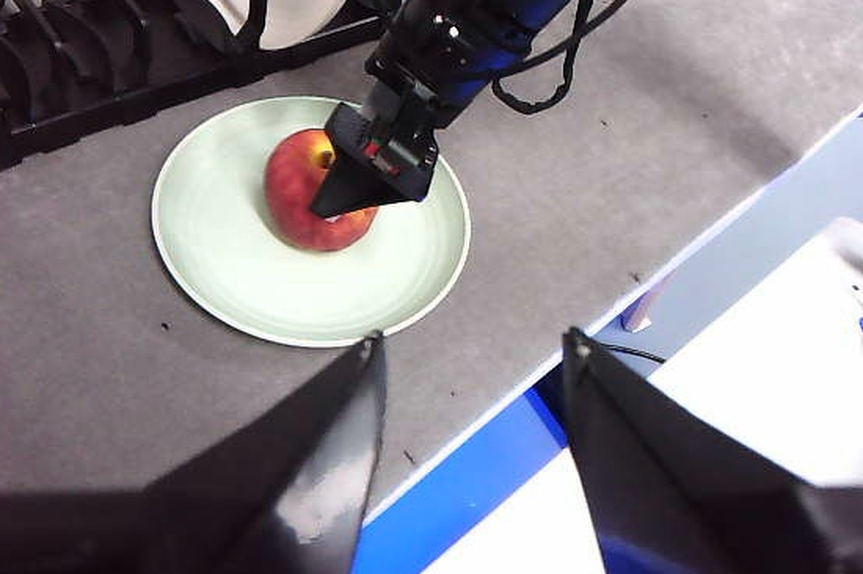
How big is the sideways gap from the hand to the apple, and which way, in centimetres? left 10.4 centimetres
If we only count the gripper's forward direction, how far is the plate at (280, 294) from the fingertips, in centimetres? 27.7 centimetres
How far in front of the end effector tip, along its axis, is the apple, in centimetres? 29.5 centimetres
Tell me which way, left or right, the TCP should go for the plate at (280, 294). left
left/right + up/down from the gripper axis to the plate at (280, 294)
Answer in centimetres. left 11.9 centimetres, down 13.0 centimetres
